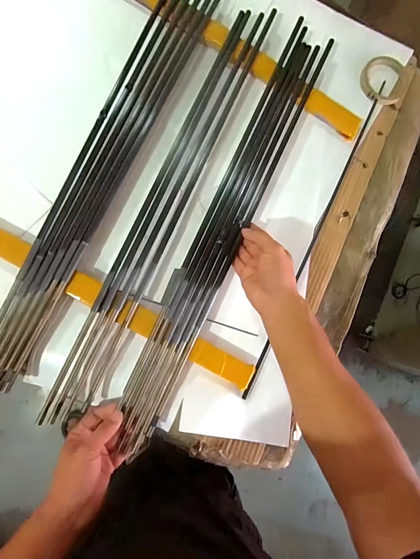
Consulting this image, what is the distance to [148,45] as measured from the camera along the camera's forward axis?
1.709 ft

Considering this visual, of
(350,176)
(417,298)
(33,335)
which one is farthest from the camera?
(417,298)

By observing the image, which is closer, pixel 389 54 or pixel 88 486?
pixel 88 486

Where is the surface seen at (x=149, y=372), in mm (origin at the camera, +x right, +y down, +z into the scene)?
(-89, 137, 453)

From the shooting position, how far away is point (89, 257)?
0.488 m

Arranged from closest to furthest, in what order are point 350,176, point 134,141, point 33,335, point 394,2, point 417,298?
1. point 33,335
2. point 134,141
3. point 350,176
4. point 417,298
5. point 394,2

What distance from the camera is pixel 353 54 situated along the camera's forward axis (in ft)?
1.930

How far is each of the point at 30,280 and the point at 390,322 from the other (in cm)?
144.0

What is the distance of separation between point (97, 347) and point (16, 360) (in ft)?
0.355

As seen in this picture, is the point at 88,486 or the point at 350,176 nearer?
the point at 88,486

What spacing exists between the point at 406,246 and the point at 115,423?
1.661 m

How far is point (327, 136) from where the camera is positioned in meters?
0.568

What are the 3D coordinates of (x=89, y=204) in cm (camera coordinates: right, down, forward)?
(-18.6, -11.5, 47.7)

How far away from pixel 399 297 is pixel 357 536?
125.9cm

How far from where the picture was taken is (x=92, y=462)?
395mm

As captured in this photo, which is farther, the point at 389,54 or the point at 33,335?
the point at 389,54

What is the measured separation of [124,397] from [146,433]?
0.060 metres

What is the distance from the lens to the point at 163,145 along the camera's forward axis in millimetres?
534

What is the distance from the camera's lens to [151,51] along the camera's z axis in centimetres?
52.0

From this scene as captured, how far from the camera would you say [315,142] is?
22.29 inches

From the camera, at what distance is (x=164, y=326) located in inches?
18.27

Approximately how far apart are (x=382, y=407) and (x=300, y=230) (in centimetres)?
137.2

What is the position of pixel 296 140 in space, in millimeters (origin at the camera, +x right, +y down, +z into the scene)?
(159, -255, 566)
